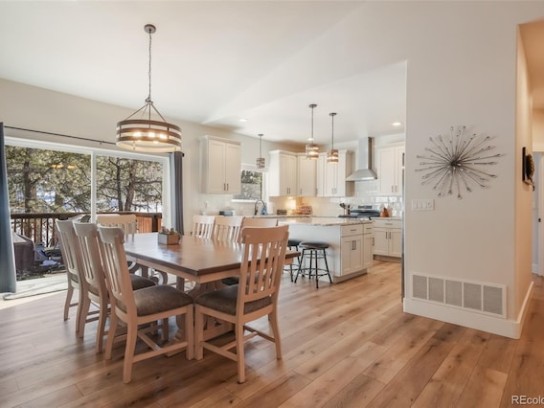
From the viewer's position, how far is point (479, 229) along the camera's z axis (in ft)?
9.62

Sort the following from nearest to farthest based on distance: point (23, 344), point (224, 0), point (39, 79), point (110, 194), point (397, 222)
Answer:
1. point (23, 344)
2. point (224, 0)
3. point (39, 79)
4. point (110, 194)
5. point (397, 222)

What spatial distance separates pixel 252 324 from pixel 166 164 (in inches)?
143

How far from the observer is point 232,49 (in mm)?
3842

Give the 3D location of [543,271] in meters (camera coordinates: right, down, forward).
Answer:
(4.26, 1.06, 5.02)

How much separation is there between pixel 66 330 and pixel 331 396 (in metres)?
2.37

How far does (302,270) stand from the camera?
4.93m

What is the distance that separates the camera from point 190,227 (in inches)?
227

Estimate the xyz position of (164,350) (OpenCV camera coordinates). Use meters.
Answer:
(-0.73, 0.98, 2.11)

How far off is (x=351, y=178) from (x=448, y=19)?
419cm

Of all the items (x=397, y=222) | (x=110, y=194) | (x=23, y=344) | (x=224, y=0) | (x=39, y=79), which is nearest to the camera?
(x=23, y=344)

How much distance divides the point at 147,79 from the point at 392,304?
13.8 feet

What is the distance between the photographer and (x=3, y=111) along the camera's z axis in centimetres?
381

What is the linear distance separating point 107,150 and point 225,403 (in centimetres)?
421

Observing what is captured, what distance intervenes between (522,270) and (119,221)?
4.49 m

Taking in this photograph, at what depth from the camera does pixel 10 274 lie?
12.4 ft

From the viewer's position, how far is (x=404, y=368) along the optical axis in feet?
7.26

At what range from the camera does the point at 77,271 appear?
2.66 meters

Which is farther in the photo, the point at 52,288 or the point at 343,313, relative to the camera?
the point at 52,288

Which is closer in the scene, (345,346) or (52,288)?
(345,346)

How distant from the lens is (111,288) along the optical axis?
2184 mm

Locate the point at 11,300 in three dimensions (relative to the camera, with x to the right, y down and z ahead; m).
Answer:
(-3.01, 1.11, 3.61)
